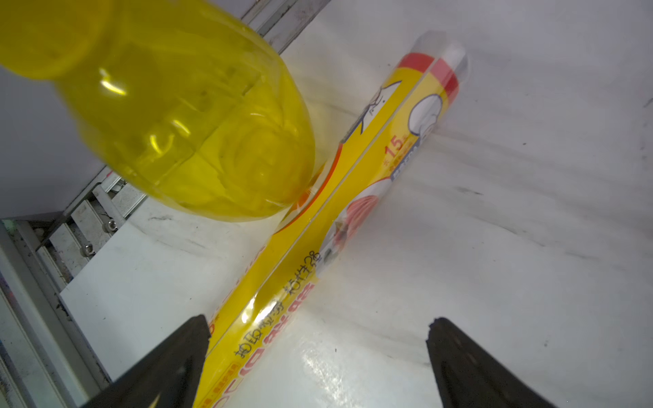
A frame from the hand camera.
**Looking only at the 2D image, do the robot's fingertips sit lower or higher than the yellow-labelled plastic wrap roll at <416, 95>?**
lower

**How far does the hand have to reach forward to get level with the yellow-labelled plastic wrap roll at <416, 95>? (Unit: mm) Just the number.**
76

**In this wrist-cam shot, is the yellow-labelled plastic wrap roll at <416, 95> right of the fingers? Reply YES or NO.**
YES

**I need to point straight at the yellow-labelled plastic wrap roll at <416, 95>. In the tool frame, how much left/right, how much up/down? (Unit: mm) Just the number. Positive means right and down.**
[52, -80]

